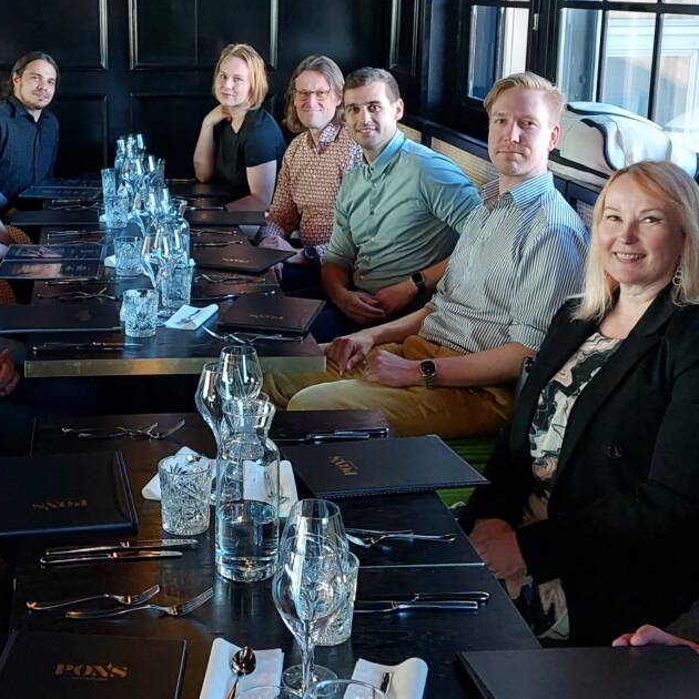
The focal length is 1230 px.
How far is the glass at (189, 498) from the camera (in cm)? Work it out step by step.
Edges: (188, 447), (183, 537)
Real size ≈ 14.5 cm
Size in the image = √((188 − 183)² + (537 − 447)²) = 90 px
Depth = focal length × real size ÷ size in the image = 1230 × 14.5 ÷ 90 = 198.2 cm
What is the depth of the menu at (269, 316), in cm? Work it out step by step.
Edges: (219, 310), (316, 316)
Real size ≈ 25.7 cm
Size in the image = √((316 − 219)² + (316 − 310)²) = 97 px
Depth = focal length × real size ÷ size in the image = 1230 × 25.7 ÷ 97 = 325.9 cm
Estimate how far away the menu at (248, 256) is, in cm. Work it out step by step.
Edges: (193, 246), (293, 255)
Real size ≈ 31.5 cm
Size in the image = √((293 − 193)² + (255 − 246)²) = 100 px
Depth = focal length × real size ÷ size in the image = 1230 × 31.5 ÷ 100 = 387.4 cm
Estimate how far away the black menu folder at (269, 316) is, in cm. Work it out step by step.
Edges: (219, 310), (316, 316)
Real size ≈ 25.6 cm
Size in the image = √((316 − 219)² + (316 − 310)²) = 97 px
Depth = focal length × real size ÷ size in the image = 1230 × 25.6 ÷ 97 = 324.6 cm
